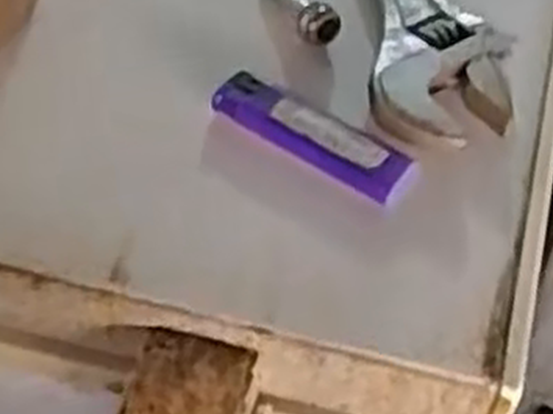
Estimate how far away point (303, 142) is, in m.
0.41
